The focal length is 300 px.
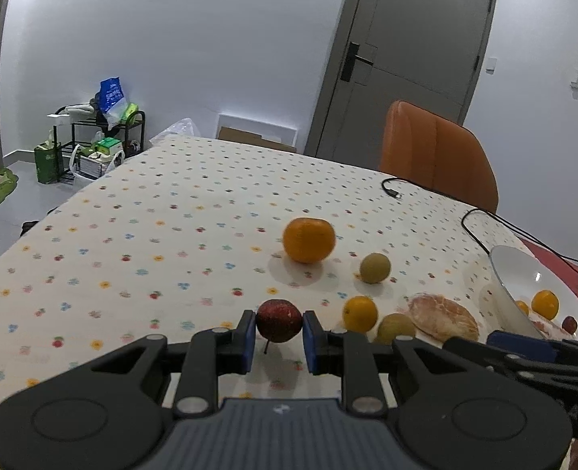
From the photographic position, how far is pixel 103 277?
17.9 centimetres

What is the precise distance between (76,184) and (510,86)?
2415 mm

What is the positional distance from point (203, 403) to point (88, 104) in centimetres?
201.6

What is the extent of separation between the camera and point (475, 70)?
1348mm

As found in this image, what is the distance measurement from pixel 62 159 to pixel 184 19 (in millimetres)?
1232

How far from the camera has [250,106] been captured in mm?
1587

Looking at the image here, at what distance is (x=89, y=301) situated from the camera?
15.8 cm

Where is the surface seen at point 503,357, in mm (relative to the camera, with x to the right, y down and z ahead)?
(101, 55, 104)

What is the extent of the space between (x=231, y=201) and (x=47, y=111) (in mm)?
2272

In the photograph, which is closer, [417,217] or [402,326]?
[402,326]

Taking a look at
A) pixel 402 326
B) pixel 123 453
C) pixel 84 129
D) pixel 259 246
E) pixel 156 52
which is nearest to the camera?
pixel 123 453

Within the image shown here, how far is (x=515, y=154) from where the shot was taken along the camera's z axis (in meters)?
1.067

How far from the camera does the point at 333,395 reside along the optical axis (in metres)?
0.150

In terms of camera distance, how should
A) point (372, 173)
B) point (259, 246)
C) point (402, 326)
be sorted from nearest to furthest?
point (402, 326) → point (259, 246) → point (372, 173)

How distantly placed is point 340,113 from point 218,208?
1494 mm

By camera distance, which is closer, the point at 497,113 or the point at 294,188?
the point at 294,188

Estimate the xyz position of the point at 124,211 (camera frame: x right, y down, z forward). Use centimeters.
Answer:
(-15.5, -2.4, 25.2)

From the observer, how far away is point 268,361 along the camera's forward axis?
162 millimetres

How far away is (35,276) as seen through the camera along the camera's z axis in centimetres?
15.6

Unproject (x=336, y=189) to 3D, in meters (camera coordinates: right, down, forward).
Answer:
(0.068, -0.065, 0.417)

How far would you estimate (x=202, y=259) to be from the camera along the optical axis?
0.223m

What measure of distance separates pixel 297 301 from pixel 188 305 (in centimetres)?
7.7

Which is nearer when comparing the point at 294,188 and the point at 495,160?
the point at 294,188
